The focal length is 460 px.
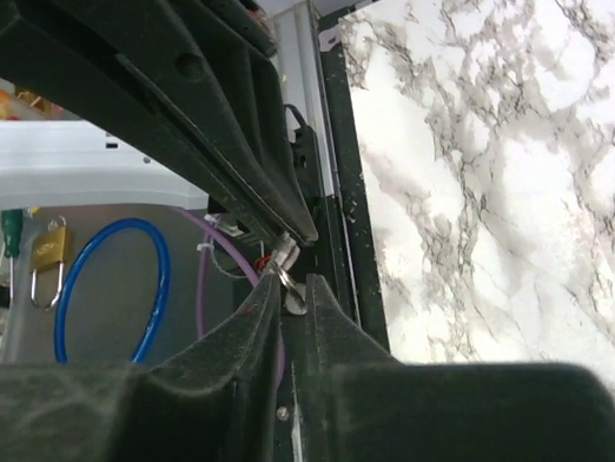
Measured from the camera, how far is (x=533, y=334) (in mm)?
338

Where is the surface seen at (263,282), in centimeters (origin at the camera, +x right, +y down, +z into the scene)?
(-1.3, 1.5, 13.4)

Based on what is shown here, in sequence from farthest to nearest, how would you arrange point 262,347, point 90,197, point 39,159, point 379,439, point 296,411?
point 296,411 > point 90,197 > point 39,159 > point 262,347 > point 379,439

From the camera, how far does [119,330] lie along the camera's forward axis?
21.03 inches

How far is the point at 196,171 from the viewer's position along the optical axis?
0.526ft

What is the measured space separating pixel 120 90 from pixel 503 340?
1.039 ft

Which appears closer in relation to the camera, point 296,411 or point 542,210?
point 542,210

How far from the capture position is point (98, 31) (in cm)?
12.3

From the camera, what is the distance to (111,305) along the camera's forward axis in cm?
55.4

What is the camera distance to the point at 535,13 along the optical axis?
42.4 cm

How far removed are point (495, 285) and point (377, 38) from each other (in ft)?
0.988

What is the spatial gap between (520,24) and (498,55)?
1.47 inches

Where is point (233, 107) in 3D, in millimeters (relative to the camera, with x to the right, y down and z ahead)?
(-28, -47, 175)

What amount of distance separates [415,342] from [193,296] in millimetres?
243

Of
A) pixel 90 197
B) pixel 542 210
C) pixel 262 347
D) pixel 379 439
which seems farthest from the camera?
pixel 542 210

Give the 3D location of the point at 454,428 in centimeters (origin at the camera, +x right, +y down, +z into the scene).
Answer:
(1.0, 1.3, 3.1)

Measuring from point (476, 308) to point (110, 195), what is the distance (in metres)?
0.293

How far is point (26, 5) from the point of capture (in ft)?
0.388

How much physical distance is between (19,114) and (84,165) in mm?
374

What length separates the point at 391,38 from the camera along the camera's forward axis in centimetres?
49.5

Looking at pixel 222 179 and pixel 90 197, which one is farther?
pixel 90 197

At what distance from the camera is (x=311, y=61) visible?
1.776 ft

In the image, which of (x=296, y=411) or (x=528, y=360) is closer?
(x=528, y=360)
